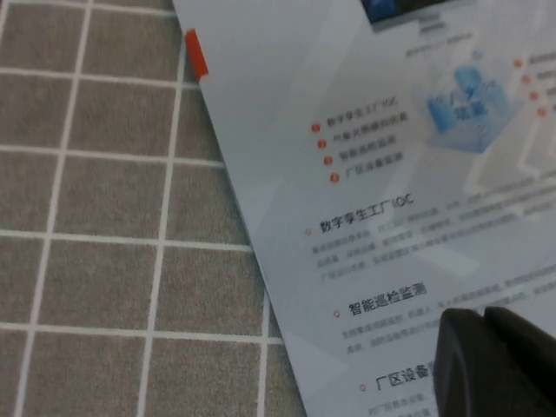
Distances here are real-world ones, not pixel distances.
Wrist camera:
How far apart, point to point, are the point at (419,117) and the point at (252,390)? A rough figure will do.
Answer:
6 in
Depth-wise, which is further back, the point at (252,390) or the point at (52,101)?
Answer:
the point at (52,101)
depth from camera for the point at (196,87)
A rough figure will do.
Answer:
10 in
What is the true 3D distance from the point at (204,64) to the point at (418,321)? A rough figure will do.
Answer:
6 in
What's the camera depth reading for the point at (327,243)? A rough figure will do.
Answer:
9 in
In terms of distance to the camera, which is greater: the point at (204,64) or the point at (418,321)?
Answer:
the point at (204,64)
